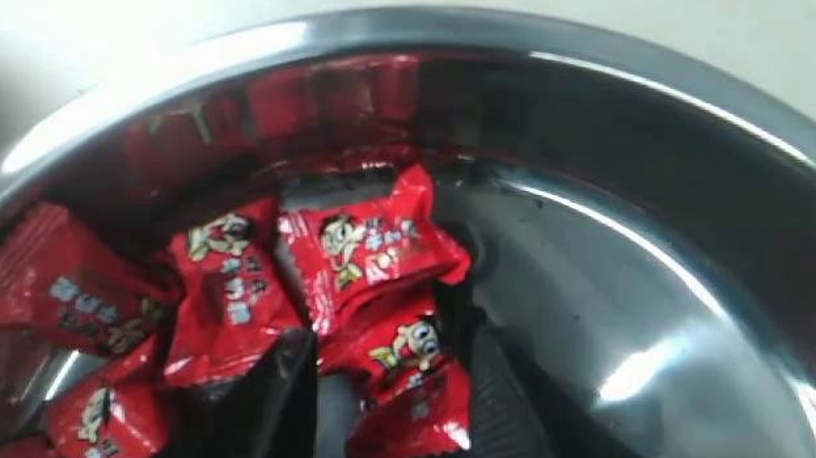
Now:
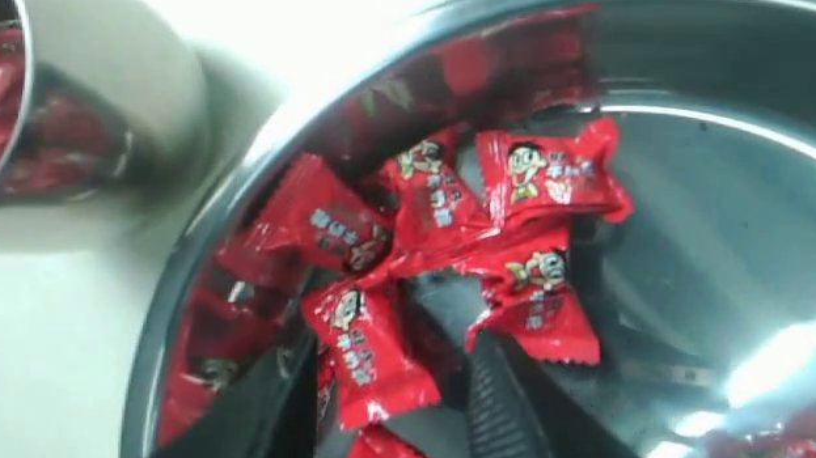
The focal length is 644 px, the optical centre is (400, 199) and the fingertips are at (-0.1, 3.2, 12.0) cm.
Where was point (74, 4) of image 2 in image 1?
out of view
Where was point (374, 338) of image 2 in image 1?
[128, 443]
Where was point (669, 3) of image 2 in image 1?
[507, 65]
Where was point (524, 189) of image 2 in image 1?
[346, 272]
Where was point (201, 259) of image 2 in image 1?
out of view
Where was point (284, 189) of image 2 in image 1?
[12, 248]
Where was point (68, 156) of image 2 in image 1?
out of view
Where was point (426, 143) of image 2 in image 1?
[232, 216]
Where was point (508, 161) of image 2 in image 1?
[322, 242]
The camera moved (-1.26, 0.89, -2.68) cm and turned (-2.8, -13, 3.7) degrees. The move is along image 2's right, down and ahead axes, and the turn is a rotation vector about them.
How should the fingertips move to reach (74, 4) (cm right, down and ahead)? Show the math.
Match in image 1: out of view, so can't triangulate
Depth ≈ 13.3 cm
Right of the camera = (x - centre x) × depth / focal length = (74 - 400) × 13.3 / 644 = -6.7 cm
Down from the camera = (y - centre y) × depth / focal length = (4 - 199) × 13.3 / 644 = -4.0 cm
From the fingertips = (right, down, depth) - fingertips = (-6.7, -4.0, 13.3) - (-0.1, 3.2, 12.0) = (-6.6, -7.2, 1.3) cm
Between the fingers? no
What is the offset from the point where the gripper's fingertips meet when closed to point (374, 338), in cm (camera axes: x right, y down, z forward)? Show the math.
Match in image 1: (128, 443)
Lens distortion: small
With the camera's turn undone = (128, 443) rotated by (2.8, 13, -3.7) degrees = (304, 405)
Parallax in x = 304 - 374 = -70 px
Pixels from centre = 304 - 400 = -96 px
Depth = (focal length × move right - pixels from centre × move ahead) / parallax = (644 × (-1.26) - (-96) × (-2.68)) / (-70) = (-811.44 - 257.28) / (-70) = -1068.72 / (-70) = 15.3 cm
Right of the camera = (x - centre x) × depth / focal length = (374 - 400) × 15.3 / 644 = -0.6 cm
Down from the camera = (y - centre y) × depth / focal length = (338 - 199) × 15.3 / 644 = 3.3 cm
From the fingertips = (right, down, depth) - fingertips = (-0.6, 3.3, 15.3) - (-0.1, 3.2, 12.0) = (-0.5, 0.1, 3.3) cm
Between the fingers? no
